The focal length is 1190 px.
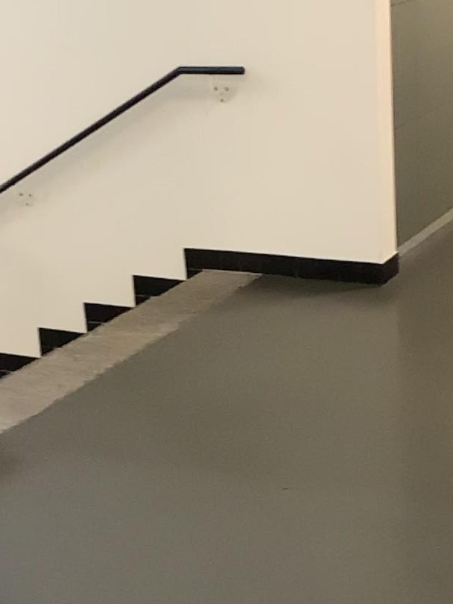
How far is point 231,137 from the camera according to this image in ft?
16.4

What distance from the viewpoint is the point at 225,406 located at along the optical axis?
378 centimetres

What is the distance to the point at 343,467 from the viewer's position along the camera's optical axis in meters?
3.30

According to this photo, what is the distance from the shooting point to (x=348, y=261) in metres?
4.94

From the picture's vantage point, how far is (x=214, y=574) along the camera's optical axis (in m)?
2.80

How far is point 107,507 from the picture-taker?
125 inches

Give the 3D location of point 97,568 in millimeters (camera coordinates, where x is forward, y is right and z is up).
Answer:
(2860, -312, -643)

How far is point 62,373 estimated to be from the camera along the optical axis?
13.7 ft

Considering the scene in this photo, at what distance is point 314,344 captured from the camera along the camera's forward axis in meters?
4.26

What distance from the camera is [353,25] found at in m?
4.66
